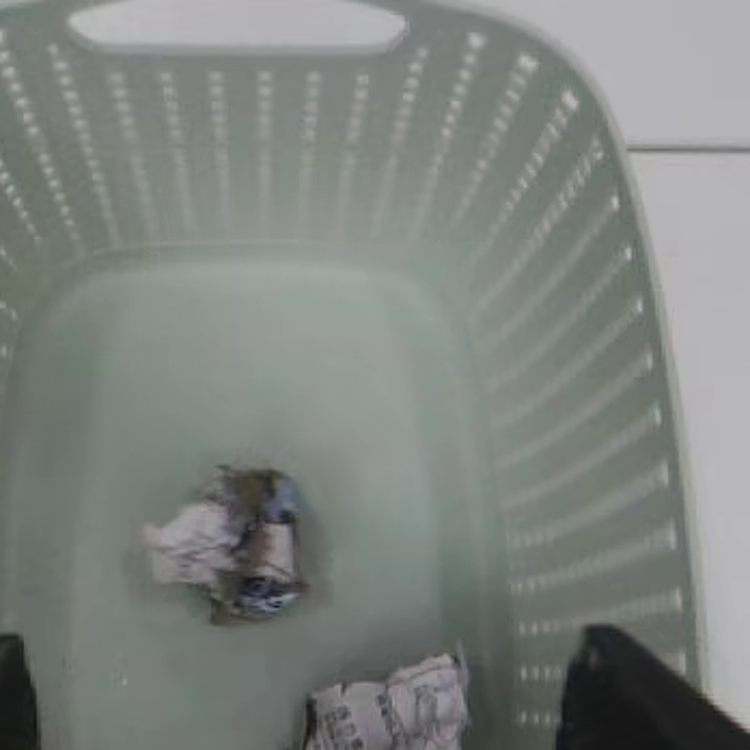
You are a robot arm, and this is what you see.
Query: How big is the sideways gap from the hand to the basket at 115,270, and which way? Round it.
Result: Left: 4 cm
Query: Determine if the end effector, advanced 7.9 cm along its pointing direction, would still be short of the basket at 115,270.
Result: Yep
